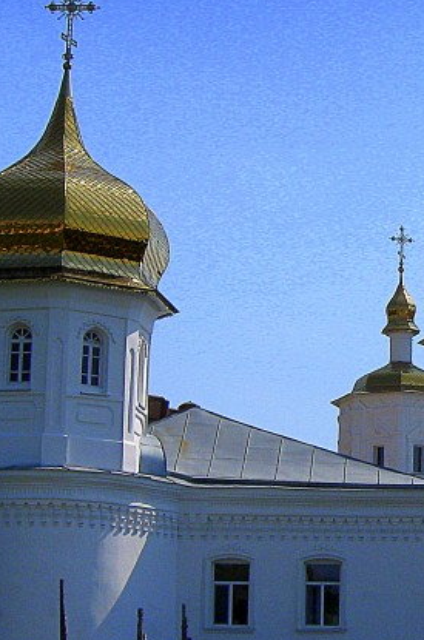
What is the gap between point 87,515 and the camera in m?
23.4

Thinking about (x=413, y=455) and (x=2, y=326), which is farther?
(x=413, y=455)

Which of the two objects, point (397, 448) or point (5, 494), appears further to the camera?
point (397, 448)

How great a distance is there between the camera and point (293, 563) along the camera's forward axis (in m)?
25.1

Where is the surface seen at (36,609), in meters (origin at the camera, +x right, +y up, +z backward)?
(-2.35, -3.87, -23.08)

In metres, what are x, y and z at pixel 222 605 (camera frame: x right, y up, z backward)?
(0.16, -4.15, -25.18)

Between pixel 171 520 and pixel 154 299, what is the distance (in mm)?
3206

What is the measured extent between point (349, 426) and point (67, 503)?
28695 mm

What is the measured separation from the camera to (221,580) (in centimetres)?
2526

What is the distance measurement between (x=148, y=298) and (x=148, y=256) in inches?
25.5

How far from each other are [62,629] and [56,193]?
5990 millimetres

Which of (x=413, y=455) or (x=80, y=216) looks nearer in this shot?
(x=80, y=216)

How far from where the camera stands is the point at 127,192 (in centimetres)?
2467

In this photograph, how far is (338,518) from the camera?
25160 mm

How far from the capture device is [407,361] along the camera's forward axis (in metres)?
51.3

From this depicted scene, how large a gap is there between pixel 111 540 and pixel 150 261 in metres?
4.10

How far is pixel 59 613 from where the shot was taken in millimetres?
23004

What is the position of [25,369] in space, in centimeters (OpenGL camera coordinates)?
(-259, -68, -2394)

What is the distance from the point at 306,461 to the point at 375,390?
78.9ft

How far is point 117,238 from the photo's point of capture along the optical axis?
79.5 ft

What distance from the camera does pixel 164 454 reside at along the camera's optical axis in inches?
1020
